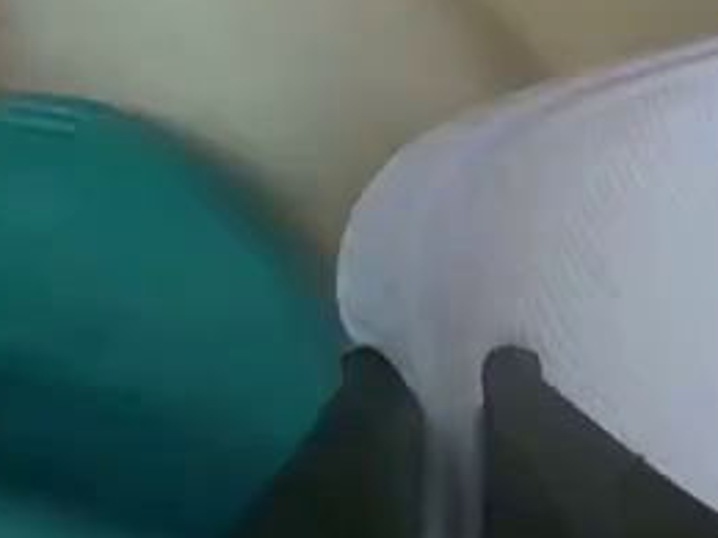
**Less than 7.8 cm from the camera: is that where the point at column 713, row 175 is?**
No

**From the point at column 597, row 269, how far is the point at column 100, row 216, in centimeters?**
About 8.8 cm

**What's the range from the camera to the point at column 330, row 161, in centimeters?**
About 18.1 cm

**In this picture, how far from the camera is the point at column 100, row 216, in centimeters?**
About 16.2 cm

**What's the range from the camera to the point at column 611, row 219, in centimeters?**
About 12.9 cm

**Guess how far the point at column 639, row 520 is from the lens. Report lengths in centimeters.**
About 6.6 cm

